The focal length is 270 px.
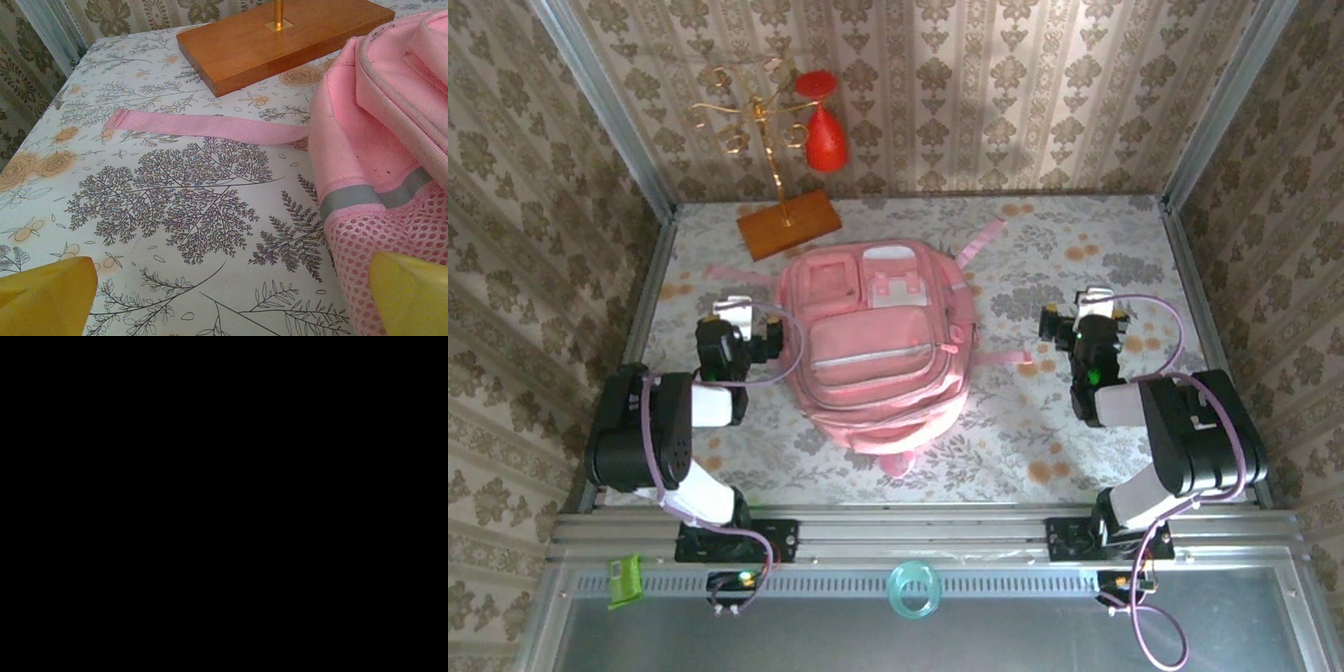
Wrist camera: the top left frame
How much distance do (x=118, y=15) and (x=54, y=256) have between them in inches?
14.38

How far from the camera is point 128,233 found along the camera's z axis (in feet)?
0.60

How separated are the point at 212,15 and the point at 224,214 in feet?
1.10

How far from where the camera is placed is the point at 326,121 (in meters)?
0.15

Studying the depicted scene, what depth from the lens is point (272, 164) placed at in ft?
0.66

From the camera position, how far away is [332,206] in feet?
0.40

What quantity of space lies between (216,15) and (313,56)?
0.634 ft

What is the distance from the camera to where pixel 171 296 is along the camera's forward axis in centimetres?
15.3

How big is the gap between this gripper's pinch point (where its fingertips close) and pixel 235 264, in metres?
0.07

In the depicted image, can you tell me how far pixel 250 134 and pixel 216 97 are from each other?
0.209 ft

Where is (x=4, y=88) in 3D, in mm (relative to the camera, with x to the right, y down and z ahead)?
(-269, -98, 328)

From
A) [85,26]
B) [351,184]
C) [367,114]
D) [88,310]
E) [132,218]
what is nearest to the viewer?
[88,310]

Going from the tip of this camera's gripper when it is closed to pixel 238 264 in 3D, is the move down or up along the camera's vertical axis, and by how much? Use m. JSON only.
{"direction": "down", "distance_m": 0.022}

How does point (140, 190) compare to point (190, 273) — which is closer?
point (190, 273)

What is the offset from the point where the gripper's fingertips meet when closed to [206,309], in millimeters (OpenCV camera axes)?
(-13, 41, 52)

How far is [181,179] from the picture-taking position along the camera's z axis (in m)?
0.21

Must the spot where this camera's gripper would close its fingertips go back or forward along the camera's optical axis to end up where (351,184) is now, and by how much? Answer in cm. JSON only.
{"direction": "forward", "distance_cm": 2.8}

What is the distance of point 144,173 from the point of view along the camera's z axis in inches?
8.48

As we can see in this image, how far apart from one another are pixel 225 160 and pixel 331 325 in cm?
12.6

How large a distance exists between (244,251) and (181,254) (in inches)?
1.55

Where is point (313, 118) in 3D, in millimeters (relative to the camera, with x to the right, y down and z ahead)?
(51, -29, 160)

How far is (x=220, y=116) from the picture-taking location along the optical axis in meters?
0.24

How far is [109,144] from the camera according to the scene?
0.802 ft

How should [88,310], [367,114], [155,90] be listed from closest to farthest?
1. [88,310]
2. [367,114]
3. [155,90]

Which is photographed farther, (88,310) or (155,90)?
(155,90)

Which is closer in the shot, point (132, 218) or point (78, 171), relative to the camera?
point (132, 218)

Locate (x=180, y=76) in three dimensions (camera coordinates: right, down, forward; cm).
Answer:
(-5.1, -10.1, 29.9)
